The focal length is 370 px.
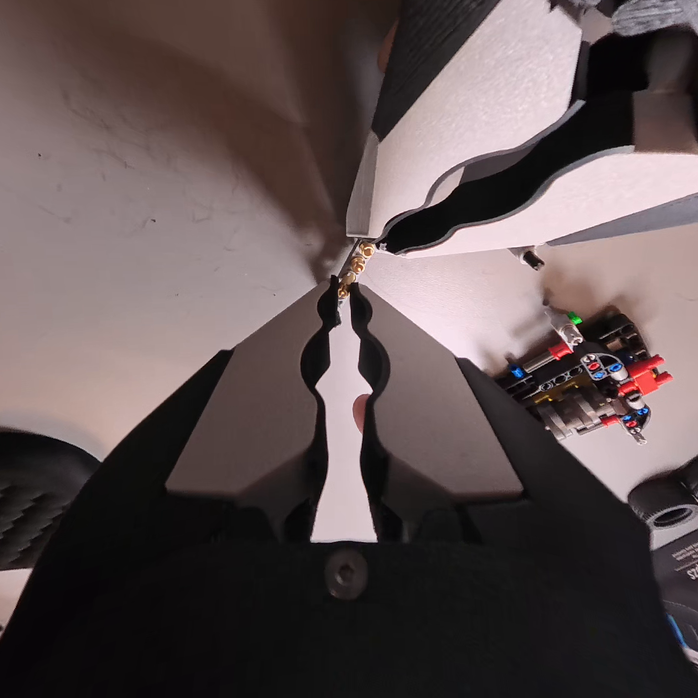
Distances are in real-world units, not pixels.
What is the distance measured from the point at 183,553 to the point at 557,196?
0.11 meters

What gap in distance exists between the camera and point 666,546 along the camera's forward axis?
1.317ft

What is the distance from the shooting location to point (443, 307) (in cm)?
18.2

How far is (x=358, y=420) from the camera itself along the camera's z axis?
20.6cm

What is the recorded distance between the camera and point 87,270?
0.501 ft

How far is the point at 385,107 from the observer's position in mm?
75

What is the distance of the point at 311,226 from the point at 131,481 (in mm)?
113

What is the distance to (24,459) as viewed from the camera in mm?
206

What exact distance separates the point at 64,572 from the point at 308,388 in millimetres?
49

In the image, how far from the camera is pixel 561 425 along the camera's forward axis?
205mm

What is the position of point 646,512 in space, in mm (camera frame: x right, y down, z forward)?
(239, 129, 309)

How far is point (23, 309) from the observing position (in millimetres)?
162

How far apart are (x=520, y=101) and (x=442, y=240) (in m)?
0.05

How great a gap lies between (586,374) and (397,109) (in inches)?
7.70

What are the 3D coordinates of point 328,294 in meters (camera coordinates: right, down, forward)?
(-0.007, -0.019, 0.120)

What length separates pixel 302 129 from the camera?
0.12 m

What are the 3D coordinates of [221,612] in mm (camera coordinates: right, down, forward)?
(-16, 32, 49)

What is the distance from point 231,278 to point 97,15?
9.4 centimetres
